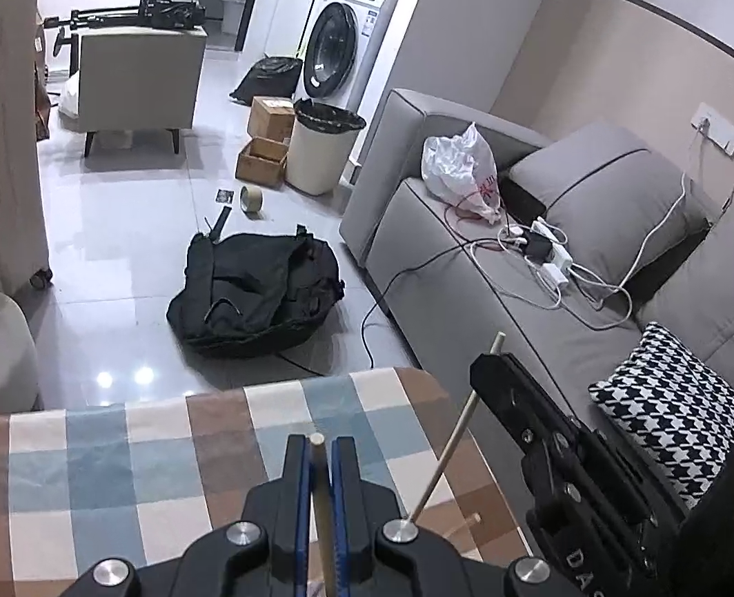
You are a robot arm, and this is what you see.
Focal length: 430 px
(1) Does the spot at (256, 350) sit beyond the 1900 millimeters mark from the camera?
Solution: No
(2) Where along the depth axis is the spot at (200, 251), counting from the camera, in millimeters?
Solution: 983
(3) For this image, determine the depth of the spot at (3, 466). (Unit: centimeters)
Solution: 25.7
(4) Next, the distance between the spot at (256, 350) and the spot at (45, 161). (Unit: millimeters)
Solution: 1152
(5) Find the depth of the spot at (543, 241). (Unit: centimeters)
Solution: 89.1
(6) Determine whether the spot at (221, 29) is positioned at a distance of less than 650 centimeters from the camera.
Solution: Yes
